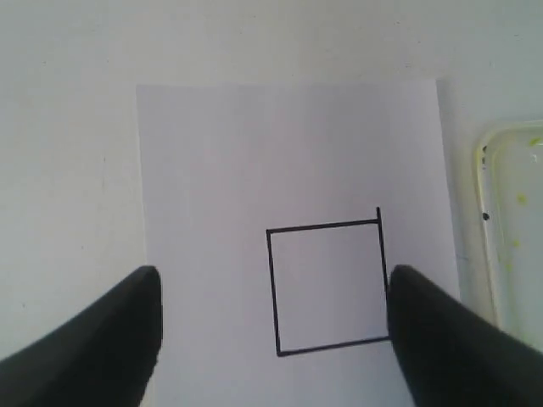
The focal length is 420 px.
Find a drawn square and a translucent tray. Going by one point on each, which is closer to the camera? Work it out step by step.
Drawn square: pixel (327, 267), depth: about 29.3 cm
Translucent tray: pixel (510, 152), depth: about 33.1 cm
Comparison: 29.3 < 33.1
Closer to the camera: drawn square
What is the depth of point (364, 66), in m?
0.316
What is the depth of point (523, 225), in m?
0.328
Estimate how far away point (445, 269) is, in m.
0.312
